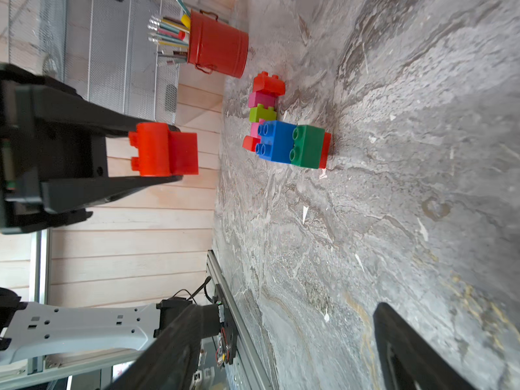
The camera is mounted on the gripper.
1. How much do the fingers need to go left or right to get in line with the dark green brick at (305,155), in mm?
right 11 millimeters
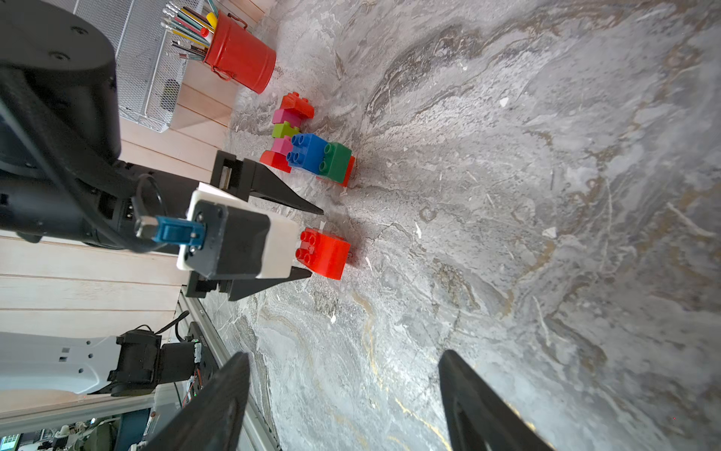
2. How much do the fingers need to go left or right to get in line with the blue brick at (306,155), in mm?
left 40 millimeters
